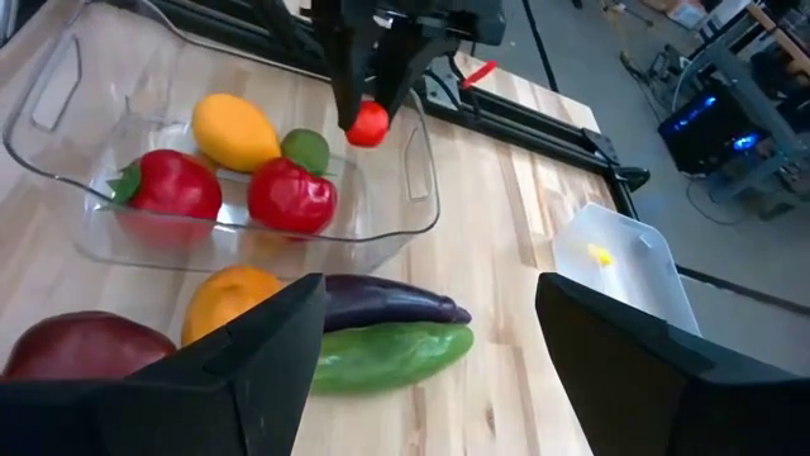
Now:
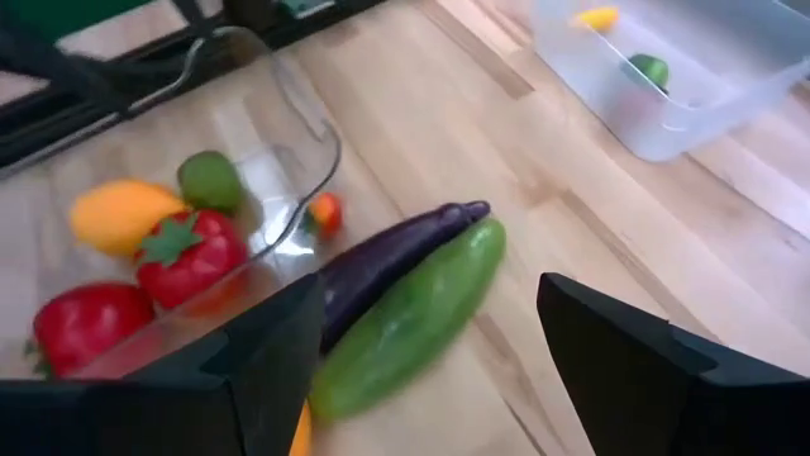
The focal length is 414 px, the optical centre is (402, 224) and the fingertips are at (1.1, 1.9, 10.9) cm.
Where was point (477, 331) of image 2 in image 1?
[410, 396]
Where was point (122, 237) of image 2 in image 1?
[228, 144]
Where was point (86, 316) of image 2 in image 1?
[183, 181]
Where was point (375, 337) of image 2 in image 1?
[356, 346]
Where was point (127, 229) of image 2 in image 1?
[236, 142]
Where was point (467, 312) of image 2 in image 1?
[414, 379]
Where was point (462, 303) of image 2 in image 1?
[417, 369]
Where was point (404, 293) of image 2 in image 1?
[392, 332]
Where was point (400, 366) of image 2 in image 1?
[357, 380]
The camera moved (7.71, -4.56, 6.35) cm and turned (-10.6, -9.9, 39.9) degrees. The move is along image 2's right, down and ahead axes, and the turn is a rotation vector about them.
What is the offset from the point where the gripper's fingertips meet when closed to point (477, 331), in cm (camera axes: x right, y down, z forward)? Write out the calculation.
In image 1: (410, 396)
Lens distortion: small
Corrected for the turn = (410, 396) rotated by (10.6, 9.9, -39.9) degrees = (558, 254)
Disparity in x = 558 − 477 = 81 px
Pixels from centre = 558 − 402 = 156 px
Depth = (focal length × move right − pixels from centre × move ahead) ÷ disparity = (414 × 7.71 − 156 × 6.35) ÷ 81 = (3191.94 − 990.6) ÷ 81 = 2201.34 ÷ 81 = 27.2 cm
Right of the camera = (x − centre x) × depth ÷ focal length = (477 − 402) × 27.2 ÷ 414 = 4.9 cm
Down from the camera = (y − centre y) × depth ÷ focal length = (331 − 224) × 27.2 ÷ 414 = 7.0 cm
Offset = (right, down, depth) − fingertips = (4.9, 7.0, 27.2) − (1.1, 1.9, 10.9) = (3.8, 5.1, 16.3) cm
Would closing now pinch that exact spot? no
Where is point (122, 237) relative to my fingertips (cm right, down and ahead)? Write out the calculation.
In image 1: (228, 144)
Lens distortion: small
Corrected for the turn = (228, 144) rotated by (10.6, 9.9, -39.9) degrees = (264, 180)
Disparity in x = 264 − 122 = 142 px
Pixels from centre = 264 − 402 = -138 px
Depth = (focal length × move right − pixels from centre × move ahead) ÷ disparity = (414 × 7.71 − (-138) × 6.35) ÷ 142 = (3191.94 − (-876.3)) ÷ 142 = 4068.24 ÷ 142 = 28.6 cm
Right of the camera ≈ -19.6 cm
Down from the camera ≈ 0.9 cm
Offset = (right, down, depth) − fingertips = (-19.6, 0.9, 28.6) − (1.1, 1.9, 10.9) = (-20.7, -1.0, 17.7) cm
Would closing now pinch that exact spot? no
